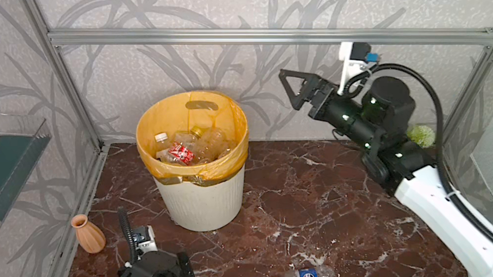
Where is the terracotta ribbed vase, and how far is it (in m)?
(88, 236), 0.906 m
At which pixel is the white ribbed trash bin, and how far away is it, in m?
(201, 207), 0.905 m
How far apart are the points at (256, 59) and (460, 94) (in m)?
0.642
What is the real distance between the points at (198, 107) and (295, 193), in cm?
38.6
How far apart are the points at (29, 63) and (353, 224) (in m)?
0.956
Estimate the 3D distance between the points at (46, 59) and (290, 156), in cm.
75.9
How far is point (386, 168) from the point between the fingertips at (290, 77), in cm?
24.9
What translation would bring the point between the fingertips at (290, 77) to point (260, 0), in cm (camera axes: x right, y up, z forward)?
-5.3, 25.7, 23.7
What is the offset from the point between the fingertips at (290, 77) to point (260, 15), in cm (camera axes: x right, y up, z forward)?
-5.2, 23.3, 26.5
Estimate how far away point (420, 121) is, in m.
1.218
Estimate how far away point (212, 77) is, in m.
1.087
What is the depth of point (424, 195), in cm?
51.8
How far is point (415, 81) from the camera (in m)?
0.625
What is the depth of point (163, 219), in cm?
104.1
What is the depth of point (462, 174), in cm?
117.1
